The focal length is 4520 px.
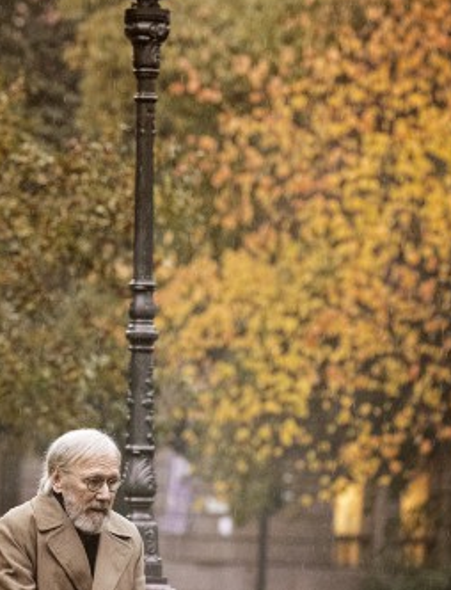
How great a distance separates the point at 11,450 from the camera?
46.6 metres

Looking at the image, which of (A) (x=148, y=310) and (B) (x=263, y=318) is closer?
(A) (x=148, y=310)

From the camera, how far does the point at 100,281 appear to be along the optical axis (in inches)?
1467

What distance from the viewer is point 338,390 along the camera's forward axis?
4896cm

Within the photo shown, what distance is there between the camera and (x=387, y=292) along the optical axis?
4293 centimetres

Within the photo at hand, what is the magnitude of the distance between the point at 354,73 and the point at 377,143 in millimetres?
1449

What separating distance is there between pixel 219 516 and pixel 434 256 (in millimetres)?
33507

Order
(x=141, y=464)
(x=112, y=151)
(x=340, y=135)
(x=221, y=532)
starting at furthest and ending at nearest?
(x=221, y=532) > (x=340, y=135) > (x=112, y=151) > (x=141, y=464)

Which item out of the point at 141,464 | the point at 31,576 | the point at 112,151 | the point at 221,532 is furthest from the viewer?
the point at 221,532

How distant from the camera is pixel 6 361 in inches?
1375

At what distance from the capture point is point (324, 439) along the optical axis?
1887 inches

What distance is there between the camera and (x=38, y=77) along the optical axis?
2064 inches

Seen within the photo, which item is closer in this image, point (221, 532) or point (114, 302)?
point (114, 302)

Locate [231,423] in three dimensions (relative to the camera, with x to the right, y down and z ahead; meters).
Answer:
(0.07, 1.48, 52.08)

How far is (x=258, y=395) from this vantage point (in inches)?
1788

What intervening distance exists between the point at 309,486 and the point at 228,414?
26.9 metres

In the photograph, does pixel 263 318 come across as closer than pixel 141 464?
No

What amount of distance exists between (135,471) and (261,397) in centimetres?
2632

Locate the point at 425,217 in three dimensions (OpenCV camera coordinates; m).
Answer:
(1.86, -0.72, 42.04)

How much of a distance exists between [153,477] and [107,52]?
93.3 feet

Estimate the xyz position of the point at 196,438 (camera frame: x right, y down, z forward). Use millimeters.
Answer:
(-339, 1655, 52271)

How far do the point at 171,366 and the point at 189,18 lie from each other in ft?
12.7

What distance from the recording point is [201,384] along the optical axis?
5055 centimetres
